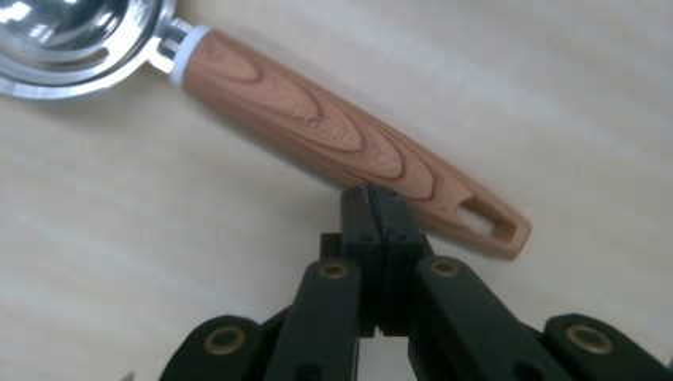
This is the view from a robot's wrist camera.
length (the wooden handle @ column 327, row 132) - 14 cm
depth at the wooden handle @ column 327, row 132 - 13 cm
